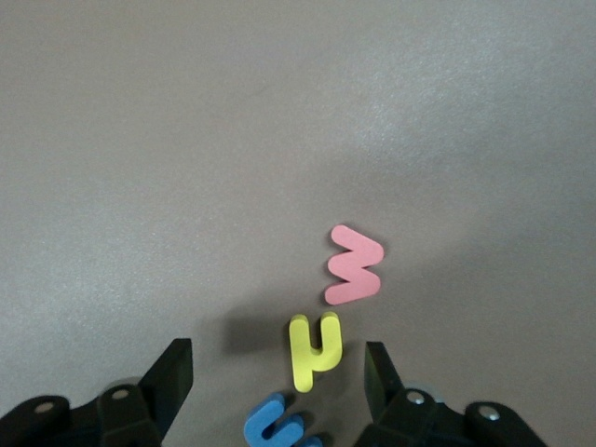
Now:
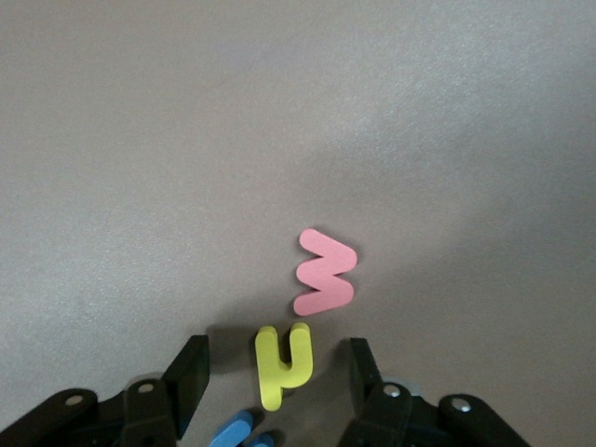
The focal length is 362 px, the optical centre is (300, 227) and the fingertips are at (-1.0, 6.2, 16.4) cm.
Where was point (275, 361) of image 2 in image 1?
[307, 346]
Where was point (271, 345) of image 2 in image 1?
[303, 332]
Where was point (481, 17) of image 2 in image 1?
[499, 33]
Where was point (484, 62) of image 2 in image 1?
[501, 74]
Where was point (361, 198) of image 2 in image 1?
[387, 198]
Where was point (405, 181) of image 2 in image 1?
[427, 182]
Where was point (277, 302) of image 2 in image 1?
[310, 292]
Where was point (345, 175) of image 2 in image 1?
[372, 176]
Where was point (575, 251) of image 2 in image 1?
[584, 249]
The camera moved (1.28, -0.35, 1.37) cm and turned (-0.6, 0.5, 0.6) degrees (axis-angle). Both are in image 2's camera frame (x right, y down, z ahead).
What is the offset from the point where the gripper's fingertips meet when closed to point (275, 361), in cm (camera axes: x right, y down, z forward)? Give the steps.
Match in image 1: (307, 346)
Lens distortion: small
Corrected for the turn = (307, 346) rotated by (0.6, -0.5, -0.6) degrees = (305, 342)
Disparity in x = 305 - 275 = 30 px
Pixels from centre = 305 - 300 = 5 px
Depth = (focal length * move right - pixels from centre * move ahead) / disparity = (362 * 1.28 - 5 * 1.37) / 30 = (463.36 - 6.85) / 30 = 456.51 / 30 = 15.2 cm
Right of the camera = (x - centre x) * depth / focal length = (275 - 300) * 15.2 / 362 = -1.0 cm
Down from the camera = (y - centre y) * depth / focal length = (361 - 227) * 15.2 / 362 = 5.6 cm
From the fingertips = (right, down, depth) - fingertips = (-1.0, 5.6, 15.2) - (-1.0, 6.2, 16.4) = (0.0, -0.6, -1.2) cm
Is that point where the fingertips would close? yes
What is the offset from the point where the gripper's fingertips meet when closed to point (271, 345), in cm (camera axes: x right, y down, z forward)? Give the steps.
Match in image 1: (303, 332)
Lens distortion: small
Corrected for the turn = (303, 332) rotated by (0.6, -0.5, -0.6) degrees = (301, 328)
Disparity in x = 301 - 271 = 30 px
Pixels from centre = 301 - 300 = 1 px
Depth = (focal length * move right - pixels from centre * move ahead) / disparity = (362 * 1.28 - 1 * 1.37) / 30 = (463.36 - 1.37) / 30 = 461.99 / 30 = 15.4 cm
Right of the camera = (x - centre x) * depth / focal length = (271 - 300) * 15.4 / 362 = -1.2 cm
Down from the camera = (y - centre y) * depth / focal length = (345 - 227) * 15.4 / 362 = 5.0 cm
From the fingertips = (right, down, depth) - fingertips = (-1.2, 5.0, 15.4) - (-1.0, 6.2, 16.4) = (-0.2, -1.2, -1.0) cm
Is that point where the fingertips would close? maybe
